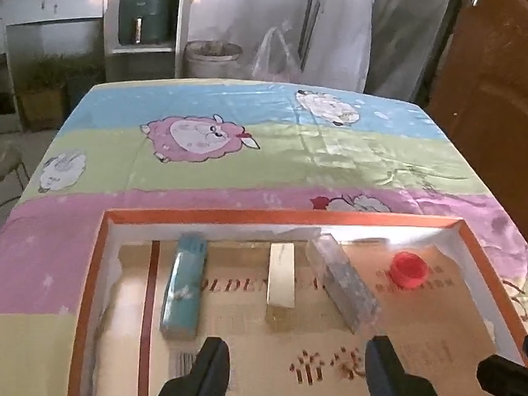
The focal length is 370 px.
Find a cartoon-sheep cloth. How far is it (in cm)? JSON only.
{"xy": [351, 161], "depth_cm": 39.8}
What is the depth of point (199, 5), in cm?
152.4
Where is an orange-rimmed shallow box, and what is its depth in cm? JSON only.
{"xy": [91, 288], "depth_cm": 20.3}
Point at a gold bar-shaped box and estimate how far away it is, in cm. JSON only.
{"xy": [282, 280], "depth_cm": 23.9}
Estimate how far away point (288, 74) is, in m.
1.199
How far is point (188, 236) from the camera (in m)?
0.265
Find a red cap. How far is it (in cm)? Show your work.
Location: (409, 270)
Endpoints: (389, 264), (428, 279)
Span in the image = sqrt((428 - 389)^2 + (279 - 264)^2) = 42 px
Real span ≈ 3.3 cm
Distance = focal length * real span / span in the image = 370 * 3.3 / 42 = 29.1 cm
